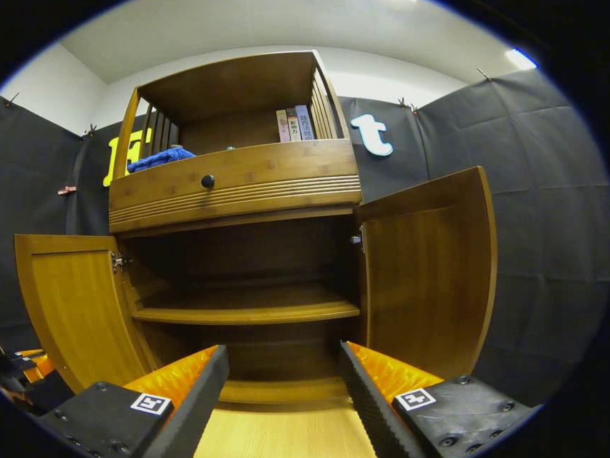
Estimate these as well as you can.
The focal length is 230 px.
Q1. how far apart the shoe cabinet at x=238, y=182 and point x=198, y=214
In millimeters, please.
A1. 105 mm

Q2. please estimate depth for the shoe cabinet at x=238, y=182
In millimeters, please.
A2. 414 mm

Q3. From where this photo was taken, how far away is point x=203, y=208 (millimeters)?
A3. 405 mm

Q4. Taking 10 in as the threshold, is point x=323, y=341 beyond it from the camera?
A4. Yes

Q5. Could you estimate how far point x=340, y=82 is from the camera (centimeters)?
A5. 106.6 cm

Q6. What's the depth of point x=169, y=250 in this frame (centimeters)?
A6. 68.6 cm

